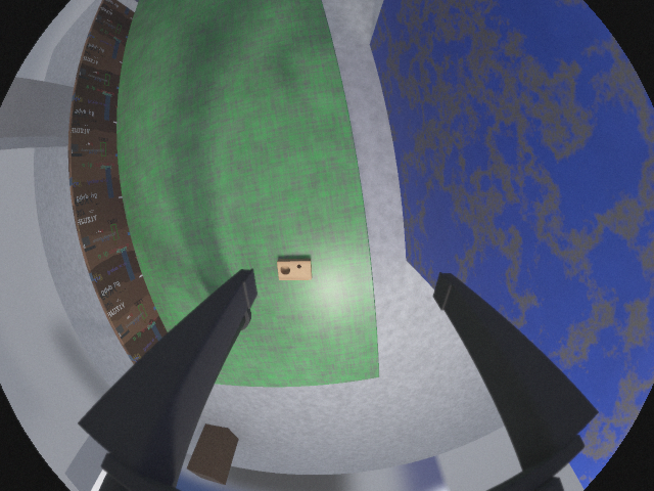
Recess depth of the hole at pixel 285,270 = 1.4 centimetres
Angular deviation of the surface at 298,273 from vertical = 89 degrees
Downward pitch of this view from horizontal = 75 degrees
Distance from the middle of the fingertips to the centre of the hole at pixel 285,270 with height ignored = 14.4 centimetres
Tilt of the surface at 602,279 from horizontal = 90 degrees
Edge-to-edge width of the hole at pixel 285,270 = 2.0 centimetres
